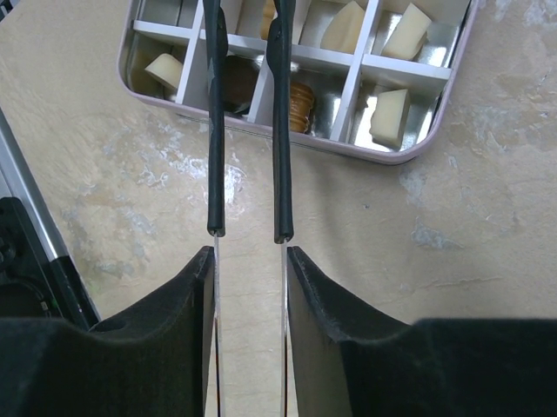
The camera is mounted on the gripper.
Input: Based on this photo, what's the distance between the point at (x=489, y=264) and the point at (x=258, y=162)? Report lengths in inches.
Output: I get 6.0 inches.
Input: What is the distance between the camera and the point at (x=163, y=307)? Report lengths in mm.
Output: It's roughly 83 millimetres from the lens.
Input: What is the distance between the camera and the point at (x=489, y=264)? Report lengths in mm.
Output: The camera is 223 millimetres from the point at (x=489, y=264).
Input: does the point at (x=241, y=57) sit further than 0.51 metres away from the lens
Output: No
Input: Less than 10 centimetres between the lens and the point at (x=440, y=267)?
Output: No
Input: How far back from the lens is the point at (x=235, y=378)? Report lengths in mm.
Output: The point at (x=235, y=378) sits about 268 millimetres away.
